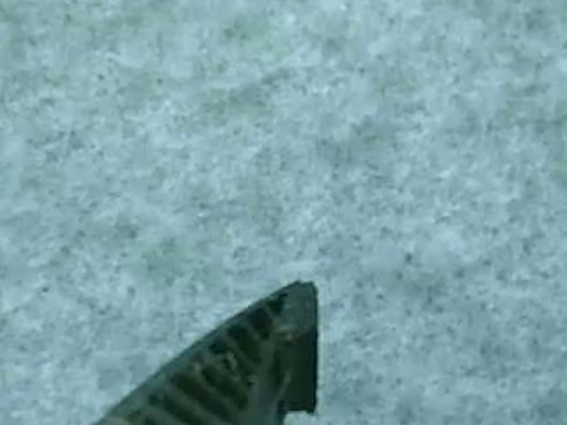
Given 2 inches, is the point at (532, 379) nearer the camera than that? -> no
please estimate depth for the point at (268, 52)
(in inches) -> The depth of the point at (268, 52) is 5.7 inches.
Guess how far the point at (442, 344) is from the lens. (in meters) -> In this image, the depth of the point at (442, 344) is roughly 0.137 meters.
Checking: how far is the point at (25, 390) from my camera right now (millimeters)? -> The depth of the point at (25, 390) is 151 millimeters.
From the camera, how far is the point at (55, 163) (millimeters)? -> The z-distance from the camera to the point at (55, 163) is 152 millimeters.
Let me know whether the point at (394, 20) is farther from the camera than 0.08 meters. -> yes
